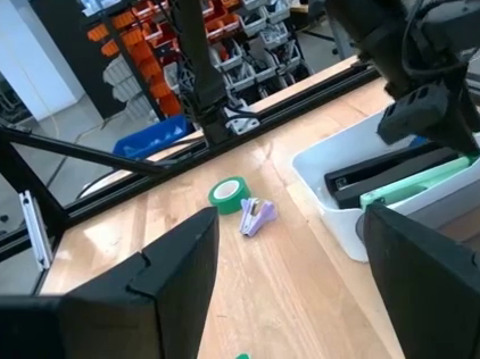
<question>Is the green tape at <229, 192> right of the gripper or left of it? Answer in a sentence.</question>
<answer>Aligning the TCP with the green tape at <229, 192> requires a shift to the left.</answer>
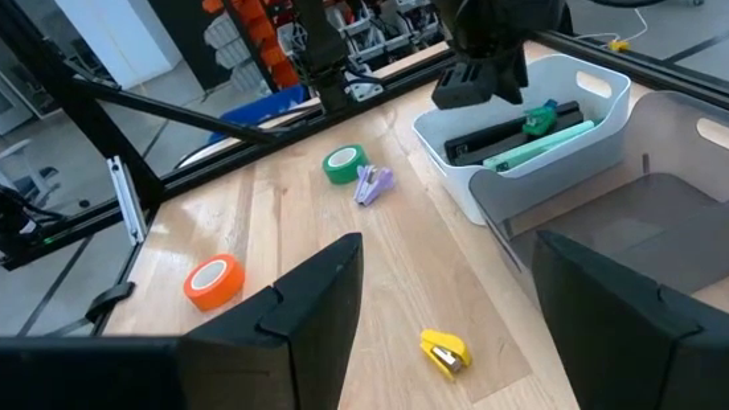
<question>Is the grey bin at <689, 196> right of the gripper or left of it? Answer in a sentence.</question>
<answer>Aligning the TCP with the grey bin at <689, 196> requires a shift to the right.</answer>
